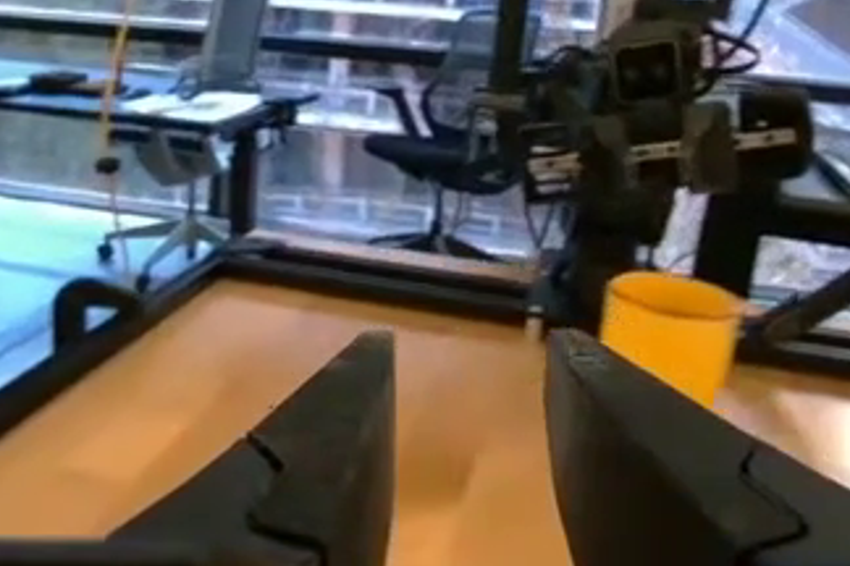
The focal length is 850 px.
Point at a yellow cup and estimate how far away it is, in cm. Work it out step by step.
Position in the image: (667, 313)
Edge pixels: (607, 294), (734, 357)
Span in the image = √((734 - 607)² + (357 - 294)²) = 142 px
True span ≈ 9.1 cm
Depth = focal length · true span / span in the image = 850 · 9.1 / 142 = 54.5 cm
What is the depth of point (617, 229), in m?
0.734
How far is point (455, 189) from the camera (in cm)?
301.9
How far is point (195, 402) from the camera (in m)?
0.604
